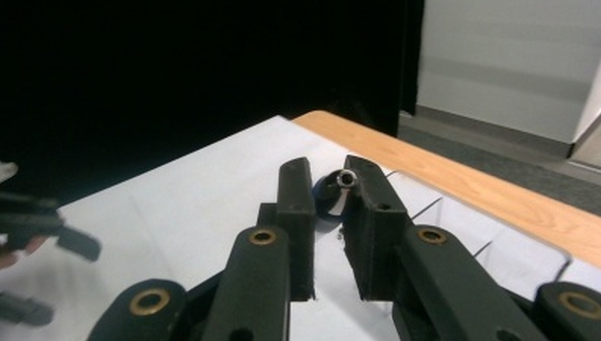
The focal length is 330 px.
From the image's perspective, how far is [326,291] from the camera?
0.999 feet

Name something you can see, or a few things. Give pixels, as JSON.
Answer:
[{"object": "pen", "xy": [339, 188]}]

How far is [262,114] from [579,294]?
1.240m

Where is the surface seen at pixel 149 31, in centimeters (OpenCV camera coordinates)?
(-40.9, -37.6, 87.5)

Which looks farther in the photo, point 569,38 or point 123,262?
point 569,38

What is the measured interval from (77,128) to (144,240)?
0.624 meters

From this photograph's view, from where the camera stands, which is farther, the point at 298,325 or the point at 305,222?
the point at 298,325

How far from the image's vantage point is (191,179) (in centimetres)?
49.3

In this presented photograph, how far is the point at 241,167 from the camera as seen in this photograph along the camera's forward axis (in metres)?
0.502

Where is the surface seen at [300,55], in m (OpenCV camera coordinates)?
(0.000, -0.452, 1.285)

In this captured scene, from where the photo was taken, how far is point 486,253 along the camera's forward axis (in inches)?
8.91

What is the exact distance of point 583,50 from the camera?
3.961 ft

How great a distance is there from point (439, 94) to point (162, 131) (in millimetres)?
1428

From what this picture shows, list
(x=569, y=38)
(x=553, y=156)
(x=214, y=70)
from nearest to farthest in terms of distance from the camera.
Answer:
1. (x=214, y=70)
2. (x=569, y=38)
3. (x=553, y=156)

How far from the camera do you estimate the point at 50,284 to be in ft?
1.166

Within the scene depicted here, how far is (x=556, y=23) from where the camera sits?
122.8 centimetres

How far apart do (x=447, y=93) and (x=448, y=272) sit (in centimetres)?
187.2

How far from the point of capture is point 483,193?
0.415 m
